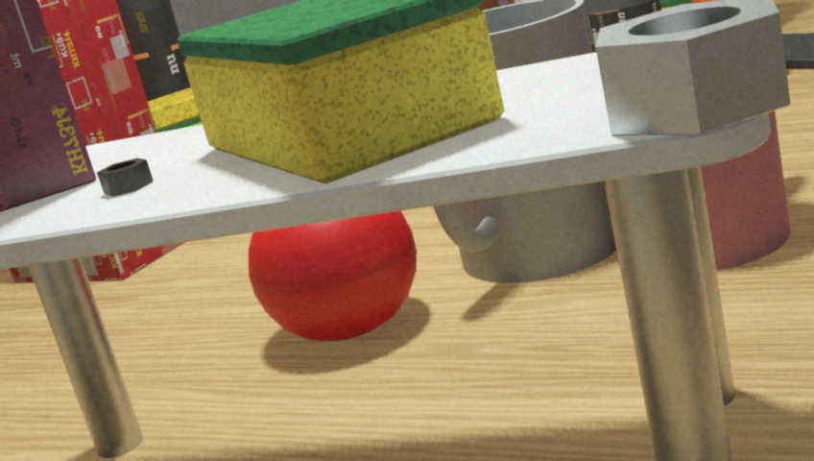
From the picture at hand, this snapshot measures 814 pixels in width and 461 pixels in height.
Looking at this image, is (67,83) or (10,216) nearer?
(10,216)

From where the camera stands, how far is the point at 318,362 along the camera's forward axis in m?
0.454

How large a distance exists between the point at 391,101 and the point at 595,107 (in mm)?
52

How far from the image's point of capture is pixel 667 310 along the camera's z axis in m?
0.245

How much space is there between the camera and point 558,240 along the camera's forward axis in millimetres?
477

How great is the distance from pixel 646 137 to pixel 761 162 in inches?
9.01

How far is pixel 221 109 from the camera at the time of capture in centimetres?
30.3

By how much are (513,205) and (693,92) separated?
9.92 inches

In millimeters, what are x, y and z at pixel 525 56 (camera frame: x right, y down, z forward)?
(50, -74, 451)

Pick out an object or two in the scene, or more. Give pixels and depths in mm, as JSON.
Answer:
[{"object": "sponge", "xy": [343, 82], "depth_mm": 254}]

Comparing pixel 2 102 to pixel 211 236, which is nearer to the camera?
pixel 211 236

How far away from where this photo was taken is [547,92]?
296mm

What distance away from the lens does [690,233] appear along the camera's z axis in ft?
0.793

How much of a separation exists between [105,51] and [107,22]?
0.057ft

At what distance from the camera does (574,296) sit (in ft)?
1.501

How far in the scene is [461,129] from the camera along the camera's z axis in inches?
10.70

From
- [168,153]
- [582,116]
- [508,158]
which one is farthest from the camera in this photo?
[168,153]

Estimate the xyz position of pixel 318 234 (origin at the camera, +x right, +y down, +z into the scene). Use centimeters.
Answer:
(-3.6, 0.2, 43.5)
